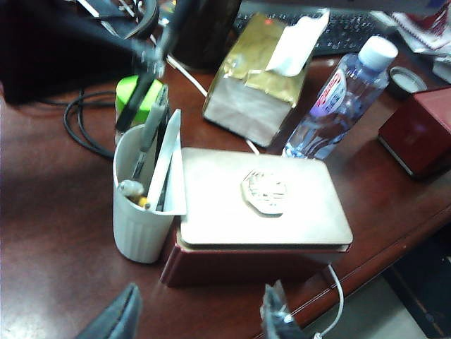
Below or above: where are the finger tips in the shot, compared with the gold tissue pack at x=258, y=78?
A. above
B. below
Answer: B.
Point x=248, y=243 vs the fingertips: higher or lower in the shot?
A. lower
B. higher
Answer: B.
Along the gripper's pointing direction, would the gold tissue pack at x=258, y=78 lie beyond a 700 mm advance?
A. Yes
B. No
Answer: B.
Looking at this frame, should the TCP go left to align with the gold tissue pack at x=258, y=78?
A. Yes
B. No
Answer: B.
